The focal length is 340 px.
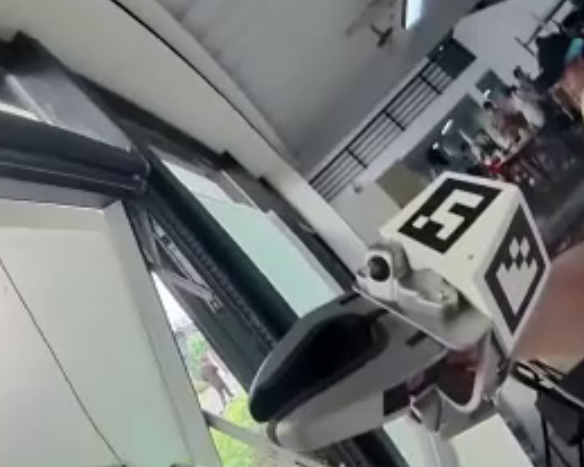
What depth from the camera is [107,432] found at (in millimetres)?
398

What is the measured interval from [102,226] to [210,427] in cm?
45.9

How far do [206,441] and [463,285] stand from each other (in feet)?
1.89

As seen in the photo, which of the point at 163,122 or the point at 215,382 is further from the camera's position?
the point at 163,122

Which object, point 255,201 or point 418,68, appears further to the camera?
point 418,68

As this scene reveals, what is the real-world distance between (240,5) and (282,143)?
170.5 cm

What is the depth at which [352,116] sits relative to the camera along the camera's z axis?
4814mm

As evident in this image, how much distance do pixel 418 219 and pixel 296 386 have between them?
13.3 centimetres

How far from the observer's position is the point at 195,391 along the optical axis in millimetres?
586

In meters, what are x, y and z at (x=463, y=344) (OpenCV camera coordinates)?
(0.092, 0.053, 0.181)

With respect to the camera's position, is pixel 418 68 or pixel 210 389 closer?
pixel 210 389

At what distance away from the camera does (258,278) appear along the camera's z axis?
624 mm

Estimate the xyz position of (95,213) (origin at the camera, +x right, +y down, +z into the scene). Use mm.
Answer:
(-377, -54, 604)

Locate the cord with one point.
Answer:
[28, 319]

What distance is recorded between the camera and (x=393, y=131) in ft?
15.77

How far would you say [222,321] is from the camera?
602 millimetres

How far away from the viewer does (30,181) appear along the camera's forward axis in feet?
1.30

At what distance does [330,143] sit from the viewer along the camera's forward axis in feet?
16.15
